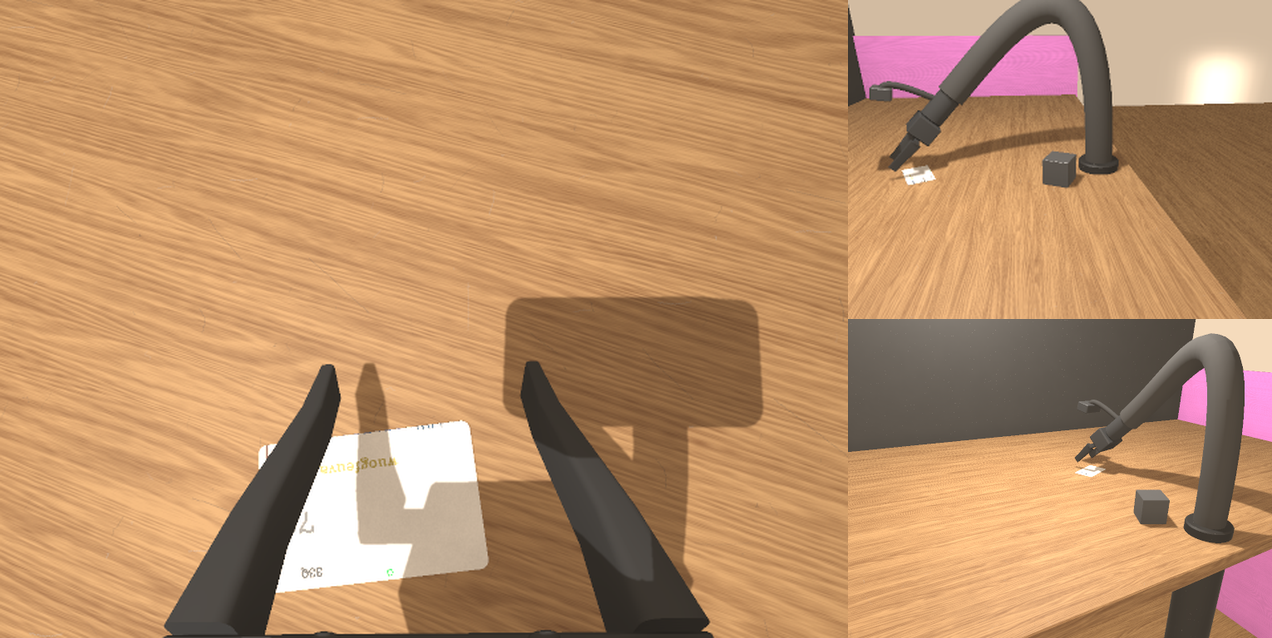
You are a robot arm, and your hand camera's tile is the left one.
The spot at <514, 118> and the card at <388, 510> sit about 178mm from each other.
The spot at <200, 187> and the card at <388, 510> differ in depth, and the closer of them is the card at <388, 510>.
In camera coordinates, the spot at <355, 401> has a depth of 157mm.
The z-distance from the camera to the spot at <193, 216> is 177mm.
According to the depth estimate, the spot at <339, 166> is 178mm from the camera.
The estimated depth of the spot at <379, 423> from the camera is 155mm.
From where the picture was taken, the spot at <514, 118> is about 178mm away.
